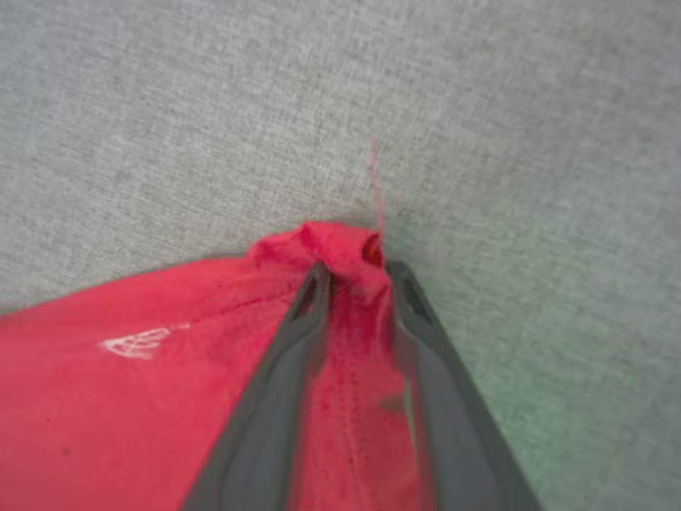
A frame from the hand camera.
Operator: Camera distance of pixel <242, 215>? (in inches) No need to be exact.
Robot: about 4 in
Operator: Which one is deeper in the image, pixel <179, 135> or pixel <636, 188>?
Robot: pixel <179, 135>
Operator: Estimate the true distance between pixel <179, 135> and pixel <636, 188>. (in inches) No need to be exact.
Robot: about 5 in
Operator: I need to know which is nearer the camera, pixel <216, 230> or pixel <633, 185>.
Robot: pixel <633, 185>
